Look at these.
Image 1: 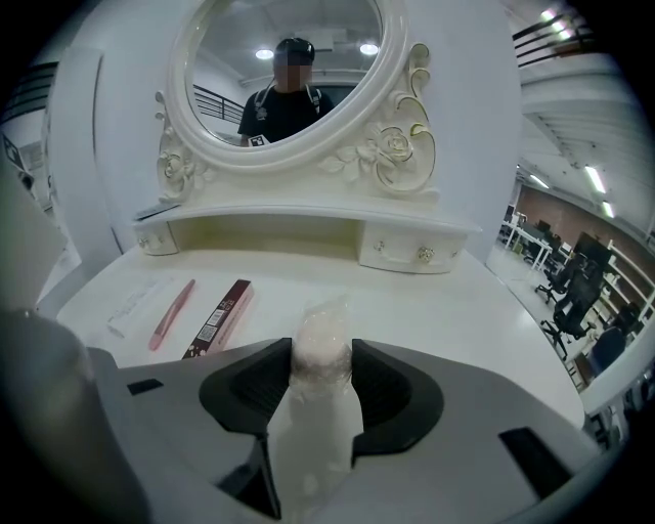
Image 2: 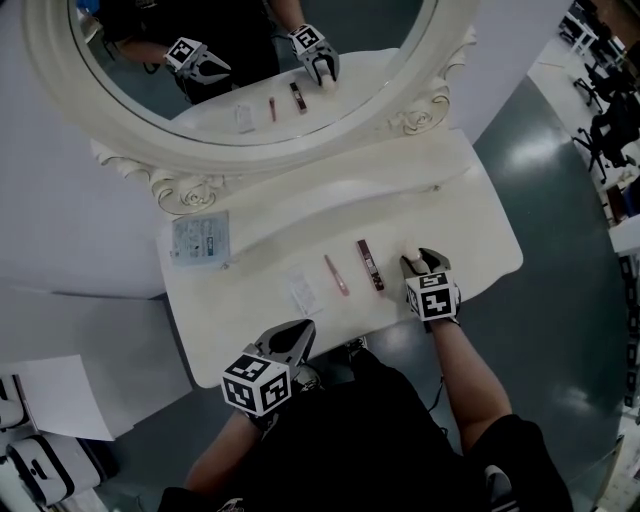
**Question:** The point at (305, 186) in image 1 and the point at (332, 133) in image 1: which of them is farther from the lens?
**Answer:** point at (305, 186) in image 1

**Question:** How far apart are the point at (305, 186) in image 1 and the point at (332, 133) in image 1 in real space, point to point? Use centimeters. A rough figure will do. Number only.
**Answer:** 11

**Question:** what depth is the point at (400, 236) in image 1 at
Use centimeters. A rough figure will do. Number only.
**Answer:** 20

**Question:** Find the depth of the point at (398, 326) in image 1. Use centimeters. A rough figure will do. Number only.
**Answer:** 15

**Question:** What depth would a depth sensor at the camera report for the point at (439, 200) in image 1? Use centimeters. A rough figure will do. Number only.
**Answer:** 26

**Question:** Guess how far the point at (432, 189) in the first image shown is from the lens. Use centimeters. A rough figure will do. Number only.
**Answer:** 25

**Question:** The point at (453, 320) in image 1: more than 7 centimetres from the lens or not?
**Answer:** Yes

